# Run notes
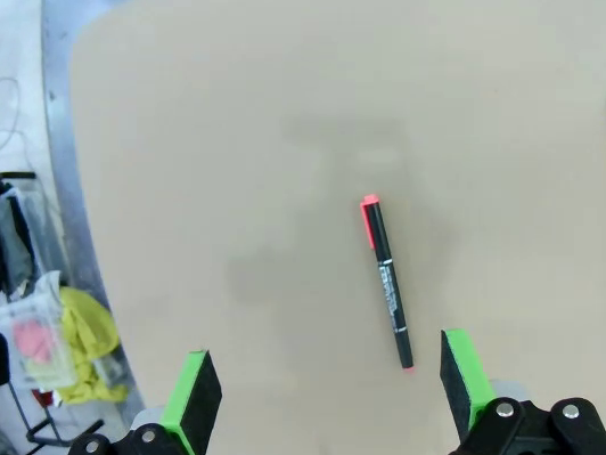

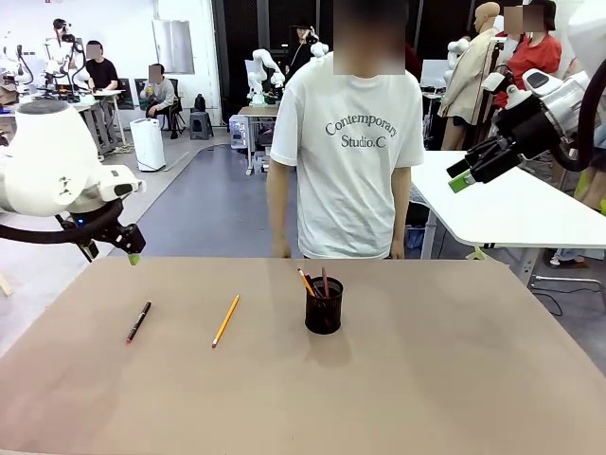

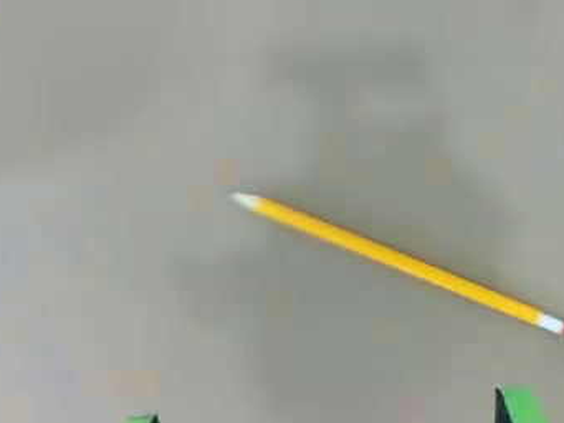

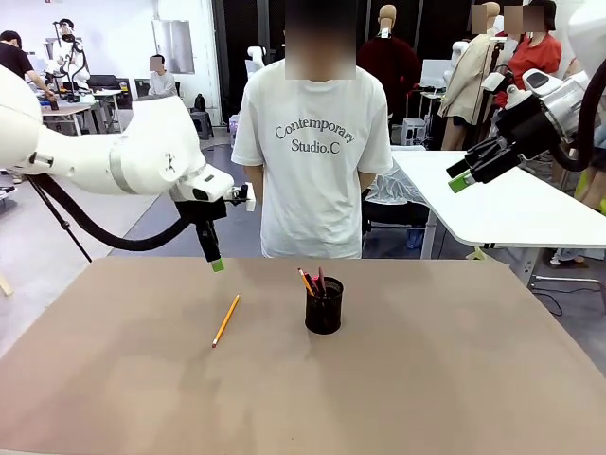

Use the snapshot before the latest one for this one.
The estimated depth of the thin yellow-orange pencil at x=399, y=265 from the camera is 28.9 cm.
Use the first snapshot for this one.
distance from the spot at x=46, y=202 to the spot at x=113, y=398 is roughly 82.1 cm
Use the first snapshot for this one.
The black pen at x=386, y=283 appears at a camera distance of 29.2 cm.
